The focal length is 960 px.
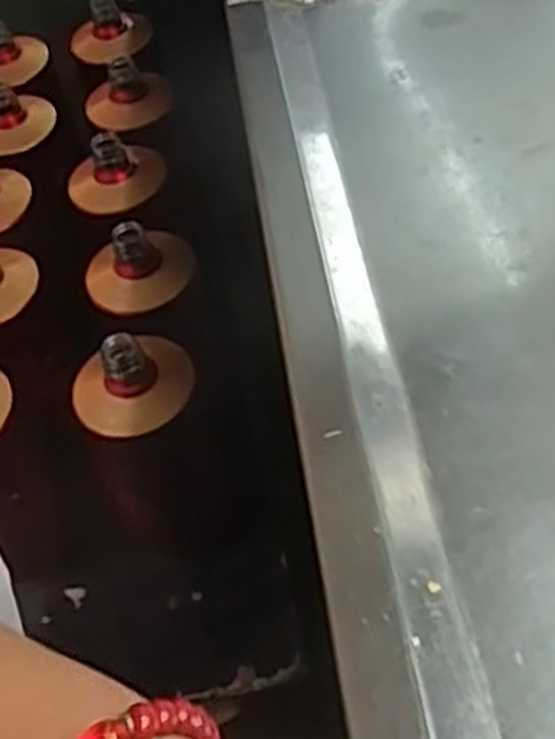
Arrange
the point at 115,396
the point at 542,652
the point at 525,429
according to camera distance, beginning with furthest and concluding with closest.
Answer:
the point at 525,429 > the point at 115,396 > the point at 542,652

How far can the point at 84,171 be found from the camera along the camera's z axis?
765mm

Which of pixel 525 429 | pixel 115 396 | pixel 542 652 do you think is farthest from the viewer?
pixel 525 429

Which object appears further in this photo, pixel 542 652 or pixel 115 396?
pixel 115 396

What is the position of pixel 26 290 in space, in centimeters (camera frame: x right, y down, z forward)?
(-18.2, -5.9, 69.2)

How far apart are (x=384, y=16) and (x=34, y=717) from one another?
17.66 inches

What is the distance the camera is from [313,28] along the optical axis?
1.794 ft

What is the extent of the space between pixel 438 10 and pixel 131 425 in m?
0.32

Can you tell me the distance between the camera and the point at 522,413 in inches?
30.81

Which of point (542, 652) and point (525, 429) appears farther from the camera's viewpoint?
point (525, 429)

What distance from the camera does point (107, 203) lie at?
747 mm

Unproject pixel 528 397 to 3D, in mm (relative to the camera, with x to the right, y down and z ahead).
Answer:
(200, 20, 777)

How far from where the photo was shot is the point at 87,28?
0.88 metres

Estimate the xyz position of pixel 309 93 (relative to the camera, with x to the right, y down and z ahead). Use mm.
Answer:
(17, -152, 512)

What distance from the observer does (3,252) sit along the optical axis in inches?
28.30

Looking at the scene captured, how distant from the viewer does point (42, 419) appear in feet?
2.24

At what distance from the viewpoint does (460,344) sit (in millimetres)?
746

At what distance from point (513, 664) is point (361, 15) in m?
0.39

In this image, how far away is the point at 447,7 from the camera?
55.6 centimetres

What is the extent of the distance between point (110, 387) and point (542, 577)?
1.140 ft

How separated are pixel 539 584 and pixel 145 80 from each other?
0.62 metres

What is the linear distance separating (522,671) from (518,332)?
1.521 feet
